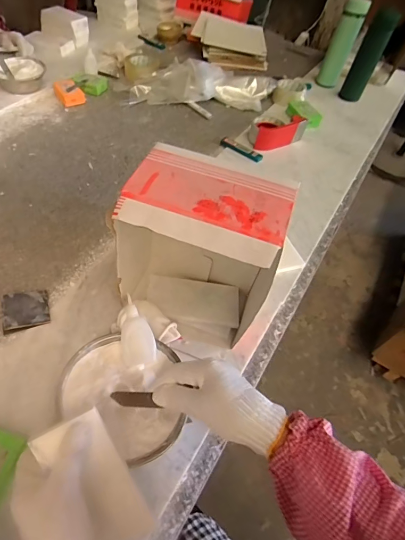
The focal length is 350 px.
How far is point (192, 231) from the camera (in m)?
0.417
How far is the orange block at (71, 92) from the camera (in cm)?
99.8
